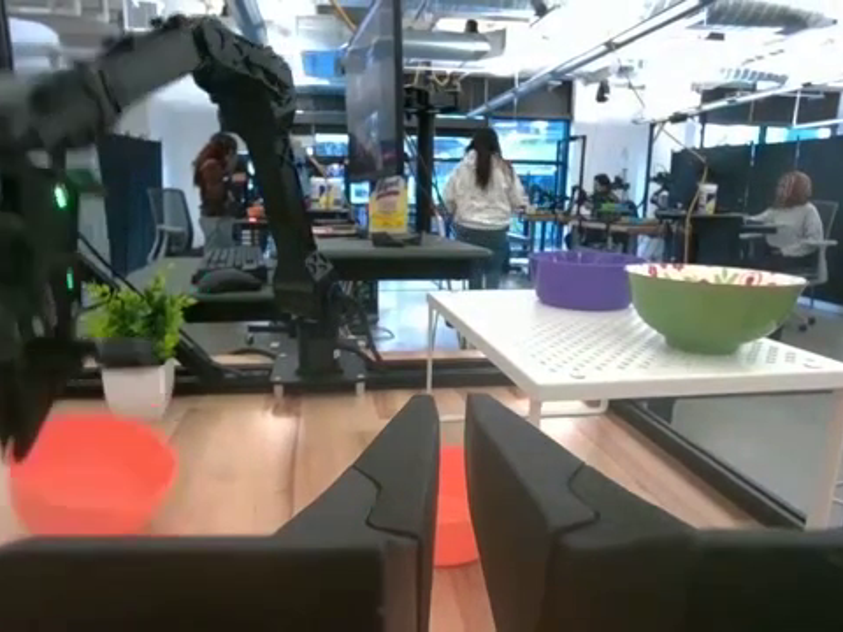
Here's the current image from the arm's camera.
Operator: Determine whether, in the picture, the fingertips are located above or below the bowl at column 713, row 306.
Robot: Below.
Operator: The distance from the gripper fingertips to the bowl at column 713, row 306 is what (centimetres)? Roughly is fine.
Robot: 33 cm.
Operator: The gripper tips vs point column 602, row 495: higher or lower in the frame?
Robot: Higher.
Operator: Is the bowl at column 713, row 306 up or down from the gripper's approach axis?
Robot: Down.
